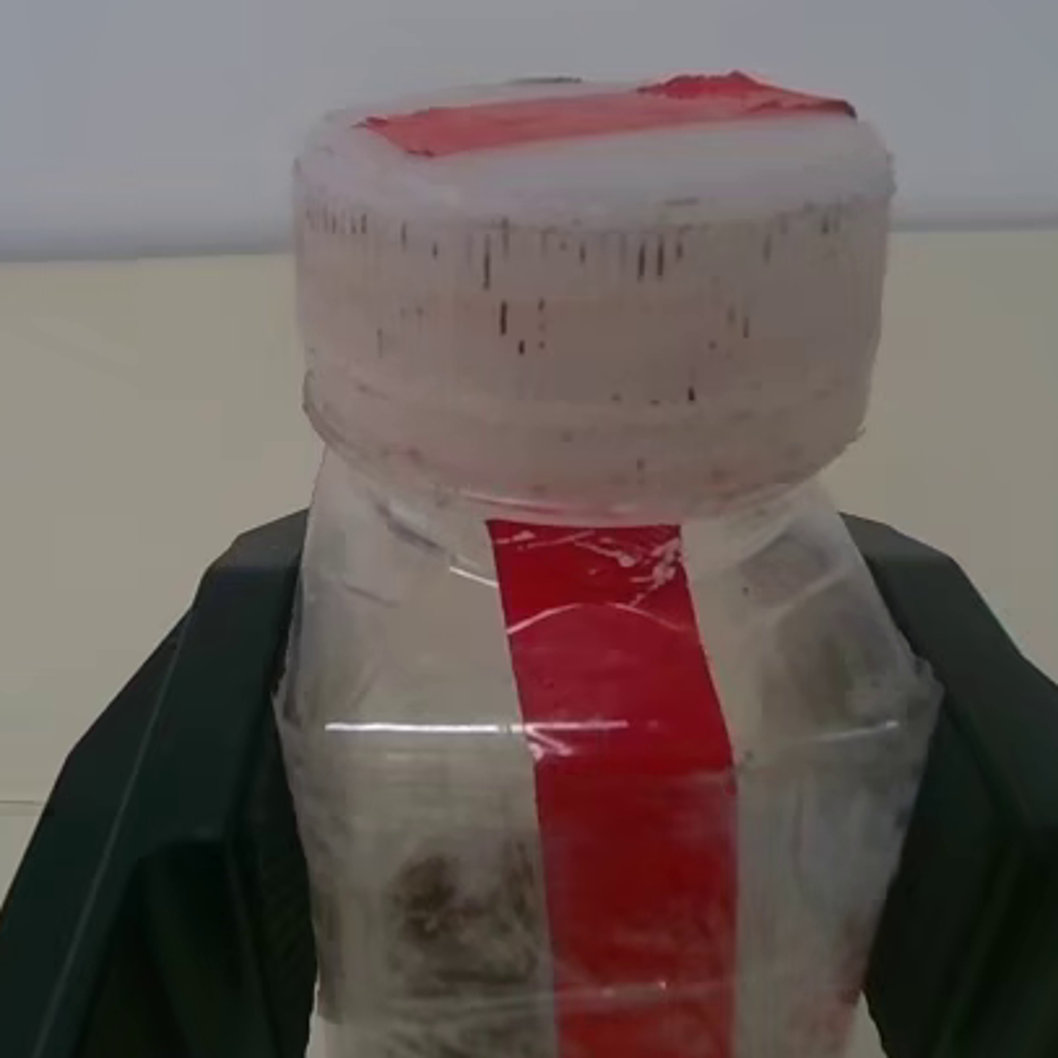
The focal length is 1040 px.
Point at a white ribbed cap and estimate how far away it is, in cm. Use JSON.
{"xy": [588, 300], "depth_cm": 5.5}
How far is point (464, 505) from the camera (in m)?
0.064
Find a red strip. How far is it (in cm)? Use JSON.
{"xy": [635, 778], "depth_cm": 5.9}
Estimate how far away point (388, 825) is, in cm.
6.2
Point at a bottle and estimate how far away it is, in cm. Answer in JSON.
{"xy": [612, 708], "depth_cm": 5.9}
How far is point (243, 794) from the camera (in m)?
0.060
